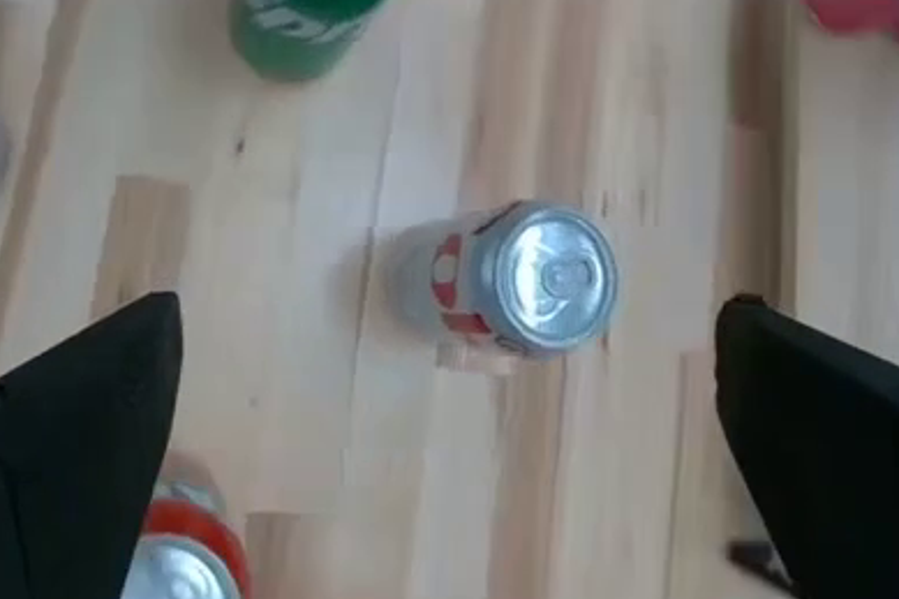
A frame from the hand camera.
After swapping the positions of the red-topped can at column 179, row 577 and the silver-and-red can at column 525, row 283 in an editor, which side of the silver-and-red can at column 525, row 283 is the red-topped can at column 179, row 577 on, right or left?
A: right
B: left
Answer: A
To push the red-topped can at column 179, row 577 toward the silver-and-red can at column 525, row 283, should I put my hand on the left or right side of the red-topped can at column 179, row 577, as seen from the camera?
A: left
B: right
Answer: A
